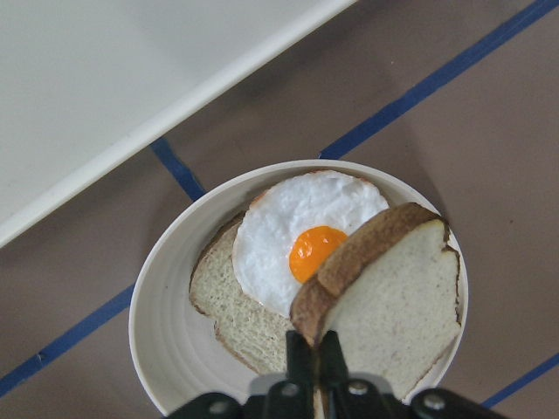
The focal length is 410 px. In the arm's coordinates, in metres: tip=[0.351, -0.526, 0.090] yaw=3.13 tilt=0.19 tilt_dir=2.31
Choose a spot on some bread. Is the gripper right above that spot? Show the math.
Bread: pixel (251, 331)
Spot straight below the gripper: (287, 286)
Gap right in the image ≈ -0.021 m
Gap up in the image ≈ -0.031 m
Image right, in the arm's axes = (cos(yaw), sin(yaw)) = (cos(3.13), sin(3.13)) = (-1.000, 0.012)
Image up, in the arm's axes = (-sin(yaw), cos(yaw)) = (-0.012, -1.000)
Move = gap right × image right + gap up × image up = -0.021 × (-1.000, 0.012) + (-0.031) × (-0.012, -1.000) = (0.021, 0.031) m
New position = tip + move = (0.351, -0.526) + (0.021, 0.031) = (0.372, -0.495) m
Length of the move = √(0.021² + 0.031²) = 0.037 m
Lined up (within 0.02 m)? 0.037 ≥ 0.02, so no
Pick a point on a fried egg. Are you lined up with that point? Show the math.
Fried egg: pixel (292, 227)
Spot straight below the gripper: (287, 286)
Gap right in the image ≈ 0.004 m
Gap up in the image ≈ 0.033 m
Image right, in the arm's axes = (cos(yaw), sin(yaw)) = (cos(3.13), sin(3.13)) = (-1.000, 0.012)
Image up, in the arm's axes = (-sin(yaw), cos(yaw)) = (-0.012, -1.000)
Move = gap right × image right + gap up × image up = 0.004 × (-1.000, 0.012) + 0.033 × (-0.012, -1.000) = (-0.004, -0.033) m
New position = tip + move = (0.351, -0.526) + (-0.004, -0.033) = (0.347, -0.559) m
Length of the move = √((-0.004)² + (-0.033)²) = 0.033 m
Lined up (within 0.02 m)? 0.033 ≥ 0.02, so no
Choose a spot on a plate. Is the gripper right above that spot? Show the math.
Plate: pixel (181, 362)
Spot straight below the gripper: (287, 286)
Gap right in the image ≈ -0.063 m
Gap up in the image ≈ -0.055 m
Image right, in the arm's axes = (cos(yaw), sin(yaw)) = (cos(3.13), sin(3.13)) = (-1.000, 0.012)
Image up, in the arm's axes = (-sin(yaw), cos(yaw)) = (-0.012, -1.000)
Move = gap right × image right + gap up × image up = -0.063 × (-1.000, 0.012) + (-0.055) × (-0.012, -1.000) = (0.064, 0.054) m
New position = tip + move = (0.351, -0.526) + (0.064, 0.054) = (0.415, -0.472) m
Length of the move = √(0.064² + 0.054²) = 0.084 m
Lined up (within 0.02 m)? 0.084 ≥ 0.02, so no
